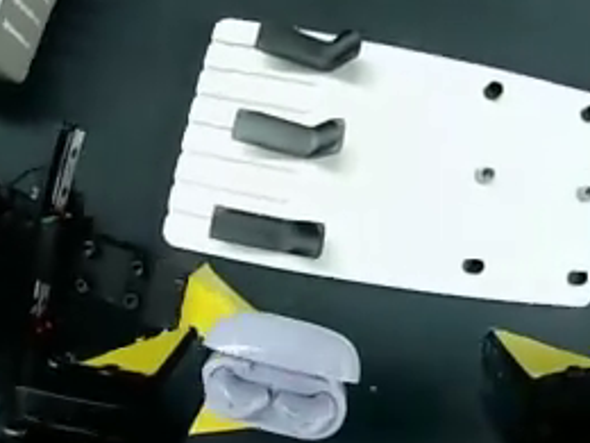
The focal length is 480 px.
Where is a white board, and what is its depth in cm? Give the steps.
Pixel: (466, 194)
Endpoints: (374, 286), (415, 53)
Span in the image = √((415 - 374)² + (286 - 53)²) = 237 px
Real span ≈ 16.0 cm
Depth = focal length · real span / span in the image = 480 · 16.0 / 237 = 32.4 cm
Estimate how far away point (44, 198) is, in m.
0.151
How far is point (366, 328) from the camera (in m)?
0.297
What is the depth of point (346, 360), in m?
0.134
